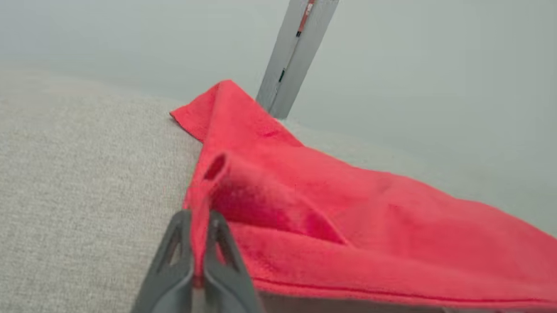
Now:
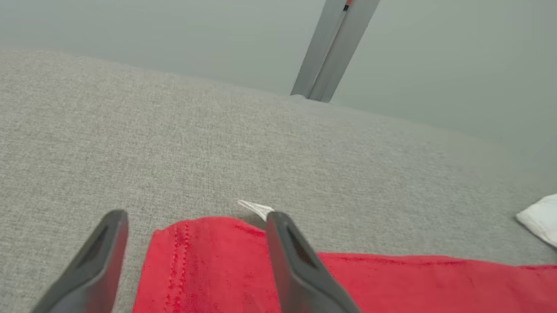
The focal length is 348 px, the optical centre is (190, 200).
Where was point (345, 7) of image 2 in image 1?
[298, 33]
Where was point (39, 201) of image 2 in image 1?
[39, 187]
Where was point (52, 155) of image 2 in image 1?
[47, 153]
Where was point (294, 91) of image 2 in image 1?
hidden
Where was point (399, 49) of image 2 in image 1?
[343, 74]
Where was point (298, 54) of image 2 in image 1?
[256, 77]
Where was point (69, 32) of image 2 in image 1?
[49, 53]
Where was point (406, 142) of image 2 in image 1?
[337, 148]
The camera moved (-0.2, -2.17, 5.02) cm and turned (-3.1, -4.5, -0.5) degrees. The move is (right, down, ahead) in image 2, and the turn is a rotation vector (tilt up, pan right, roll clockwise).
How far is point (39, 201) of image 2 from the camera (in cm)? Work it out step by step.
Match in image 1: (39, 187)
Lens distortion: small
Without the rotation = (39, 187) rotated by (3.1, 4.5, 0.5) degrees = (70, 168)
Shift in y = 168 − 201 = -33 px
Pixels from centre = 168 − 200 = -32 px
Depth = (focal length × move down − pixels from centre × move ahead) ÷ shift = (348 × (-2.17) − (-32) × 5.02) ÷ (-33) = (-755.16 − (-160.64)) ÷ (-33) = -594.52 ÷ (-33) = 18.0 cm
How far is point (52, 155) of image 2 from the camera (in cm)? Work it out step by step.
Match in image 1: (47, 153)
Lens distortion: small
Without the rotation = (47, 153) rotated by (3.1, 4.5, 0.5) degrees = (77, 134)
Shift in x = 77 − 52 = 25 px
Pixels from centre = 77 − 190 = -113 px
Depth = (focal length × move right − pixels from centre × move ahead) ÷ shift = (348 × (-0.2) − (-113) × 5.02) ÷ 25 = (-69.6 − (-567.26)) ÷ 25 = 497.66 ÷ 25 = 19.9 cm
